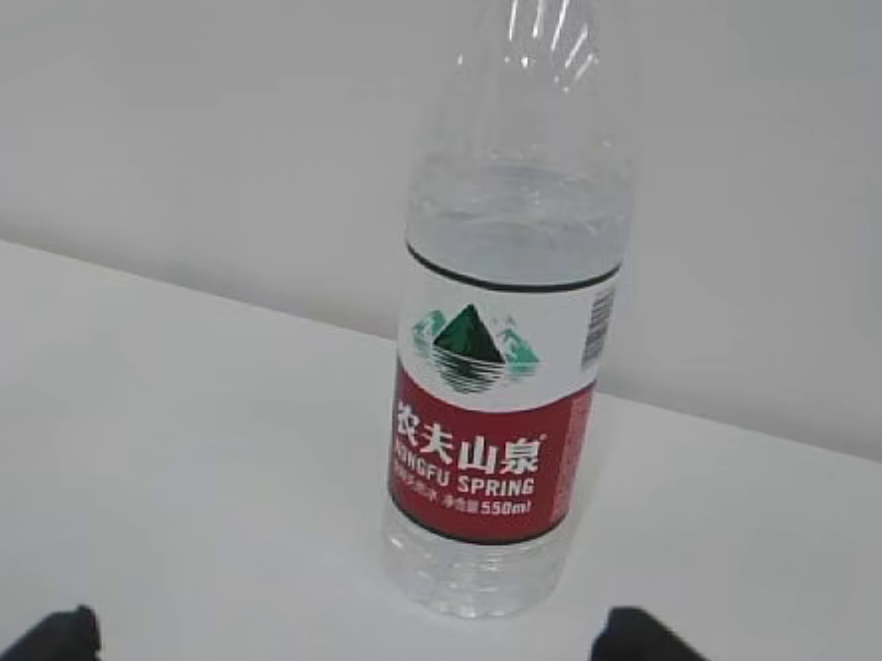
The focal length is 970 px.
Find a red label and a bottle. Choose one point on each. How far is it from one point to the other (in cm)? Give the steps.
Red label: pixel (474, 476), depth ≈ 29.9 cm
Bottle: pixel (518, 210), depth ≈ 26.1 cm
Difference across the image ≈ 7.3 cm
Depth difference = 29.9 − 26.1 = 3.8 cm
Straight-line distance = √(difference across the image² + depth difference²) = √(7.3² + 3.8²) = 8.2 cm
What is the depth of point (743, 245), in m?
0.421
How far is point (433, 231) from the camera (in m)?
0.270
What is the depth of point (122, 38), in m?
0.501
